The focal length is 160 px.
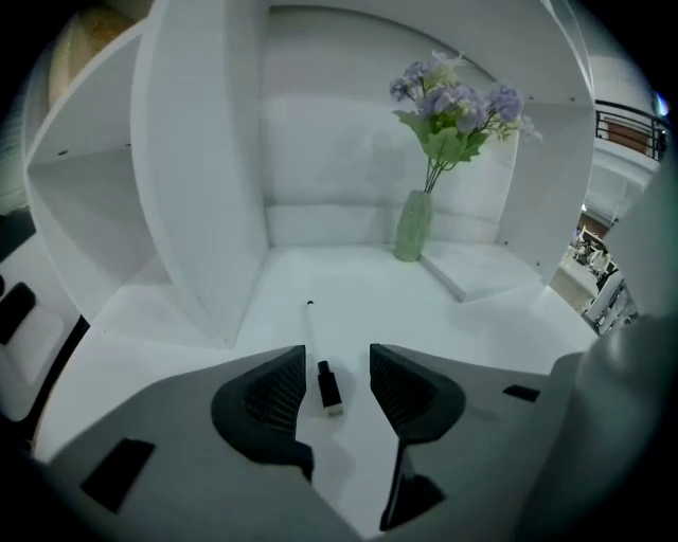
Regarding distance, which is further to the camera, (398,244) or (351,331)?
(398,244)

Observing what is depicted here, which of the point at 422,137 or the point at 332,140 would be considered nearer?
the point at 422,137

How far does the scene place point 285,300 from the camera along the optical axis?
0.197m

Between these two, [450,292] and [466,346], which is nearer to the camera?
[466,346]

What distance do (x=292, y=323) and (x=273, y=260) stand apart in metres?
0.145

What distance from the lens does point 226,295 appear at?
13.7 centimetres

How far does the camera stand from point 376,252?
1.055ft

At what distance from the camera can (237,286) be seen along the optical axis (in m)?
0.162

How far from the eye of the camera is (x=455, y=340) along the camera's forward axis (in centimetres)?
15.2

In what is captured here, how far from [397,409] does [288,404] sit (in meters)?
0.059

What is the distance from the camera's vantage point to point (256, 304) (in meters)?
0.187

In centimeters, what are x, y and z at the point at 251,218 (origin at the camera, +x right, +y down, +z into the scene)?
(-12.8, -7.5, 21.1)

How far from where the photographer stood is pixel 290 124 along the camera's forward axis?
224 mm

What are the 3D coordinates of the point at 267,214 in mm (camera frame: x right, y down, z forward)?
(-140, -108, 287)

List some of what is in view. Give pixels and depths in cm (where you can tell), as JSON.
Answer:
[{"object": "low white slab", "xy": [481, 270], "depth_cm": 26.1}, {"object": "upright white panel", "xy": [202, 159]}, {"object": "vase", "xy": [412, 226], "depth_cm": 25.5}, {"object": "pen", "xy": [328, 389], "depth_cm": 10.4}]

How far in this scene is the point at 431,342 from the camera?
15.2 centimetres

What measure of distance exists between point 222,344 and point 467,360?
0.252 meters

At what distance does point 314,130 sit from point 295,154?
56mm
